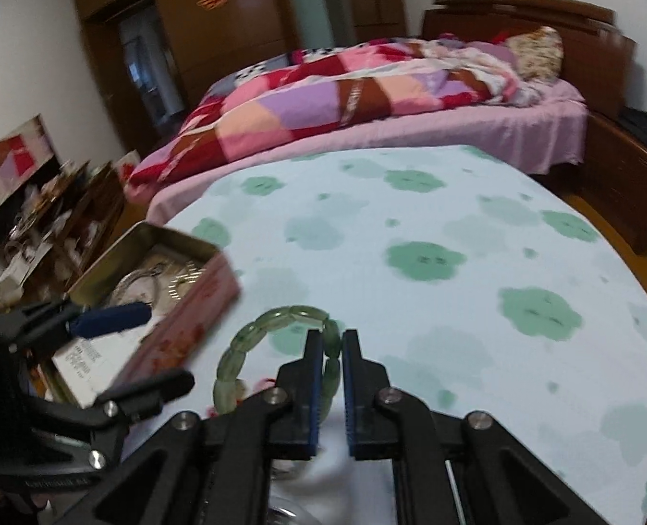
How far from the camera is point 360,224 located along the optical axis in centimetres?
28.3

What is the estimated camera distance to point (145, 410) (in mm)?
103

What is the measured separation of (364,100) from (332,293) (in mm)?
827

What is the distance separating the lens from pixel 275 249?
28.6 centimetres

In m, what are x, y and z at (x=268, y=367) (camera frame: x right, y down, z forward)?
(-0.039, 0.075, 0.199)

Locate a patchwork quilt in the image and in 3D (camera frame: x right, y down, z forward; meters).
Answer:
(360, 90), at (0.121, -0.566, 0.848)

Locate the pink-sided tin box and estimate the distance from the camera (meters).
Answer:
(179, 316), 0.199 meters

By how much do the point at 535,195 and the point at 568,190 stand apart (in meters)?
1.358

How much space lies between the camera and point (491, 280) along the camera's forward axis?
205mm

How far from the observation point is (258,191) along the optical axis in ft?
1.189

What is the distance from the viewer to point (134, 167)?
2454 millimetres

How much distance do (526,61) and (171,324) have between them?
5.682ft

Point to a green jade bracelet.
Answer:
[260,337]

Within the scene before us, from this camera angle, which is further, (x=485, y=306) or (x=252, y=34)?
(x=252, y=34)

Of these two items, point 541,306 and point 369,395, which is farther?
point 541,306

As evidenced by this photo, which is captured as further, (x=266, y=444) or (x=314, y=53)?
(x=314, y=53)

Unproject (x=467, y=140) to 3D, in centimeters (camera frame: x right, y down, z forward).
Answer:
(49.2, -42.0, 86.5)

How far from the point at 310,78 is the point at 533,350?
1127mm

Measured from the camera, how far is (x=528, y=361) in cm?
15.3

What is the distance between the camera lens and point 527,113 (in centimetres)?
84.8

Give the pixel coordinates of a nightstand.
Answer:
[626,176]
